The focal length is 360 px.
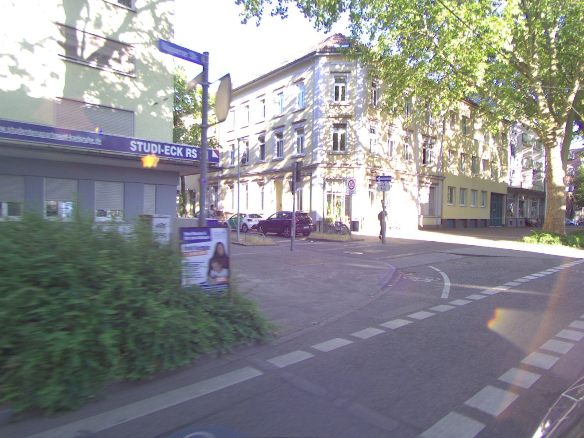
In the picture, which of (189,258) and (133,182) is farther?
(133,182)

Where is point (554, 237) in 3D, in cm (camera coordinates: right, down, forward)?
(1455, 97, 2051)

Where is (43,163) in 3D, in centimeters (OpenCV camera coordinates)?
(-932, -200, 1331)

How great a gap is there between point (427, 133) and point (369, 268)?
83.1 feet

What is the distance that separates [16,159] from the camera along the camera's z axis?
12.8 meters

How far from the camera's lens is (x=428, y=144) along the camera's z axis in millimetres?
32478

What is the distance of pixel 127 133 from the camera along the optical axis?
15.6 m

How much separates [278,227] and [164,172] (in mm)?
9126

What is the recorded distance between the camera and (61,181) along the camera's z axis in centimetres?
1386

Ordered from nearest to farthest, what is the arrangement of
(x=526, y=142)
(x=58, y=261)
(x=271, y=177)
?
(x=58, y=261), (x=271, y=177), (x=526, y=142)

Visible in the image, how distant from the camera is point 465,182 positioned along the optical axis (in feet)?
121

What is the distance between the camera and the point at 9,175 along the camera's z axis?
1278cm

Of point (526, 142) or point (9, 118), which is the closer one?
point (9, 118)

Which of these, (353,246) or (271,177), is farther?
(271,177)

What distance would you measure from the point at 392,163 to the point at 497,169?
21.6m

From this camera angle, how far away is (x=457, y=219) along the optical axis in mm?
36035

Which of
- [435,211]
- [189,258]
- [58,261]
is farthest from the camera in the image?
[435,211]

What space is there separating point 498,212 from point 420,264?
38170mm

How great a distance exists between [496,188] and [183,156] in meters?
38.8

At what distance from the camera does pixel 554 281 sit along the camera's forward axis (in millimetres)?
8762

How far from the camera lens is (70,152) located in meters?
12.6

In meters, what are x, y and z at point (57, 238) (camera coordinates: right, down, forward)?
(-2.52, 0.20, 3.84)

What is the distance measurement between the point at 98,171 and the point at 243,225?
13291mm
